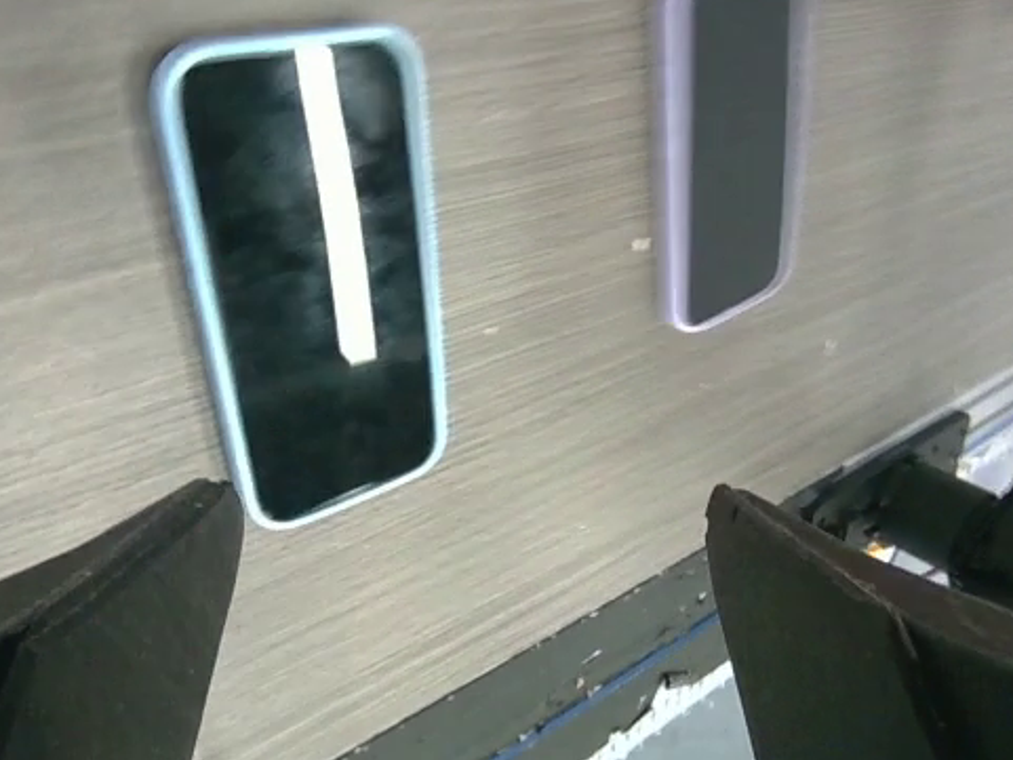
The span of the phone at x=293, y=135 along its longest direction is fifteen centimetres.
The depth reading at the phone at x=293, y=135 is twenty-three centimetres.
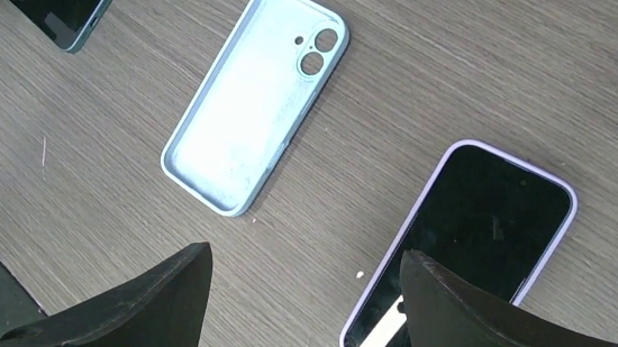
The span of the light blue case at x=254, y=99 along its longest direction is fifteen centimetres.
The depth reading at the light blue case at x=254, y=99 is thirty centimetres.
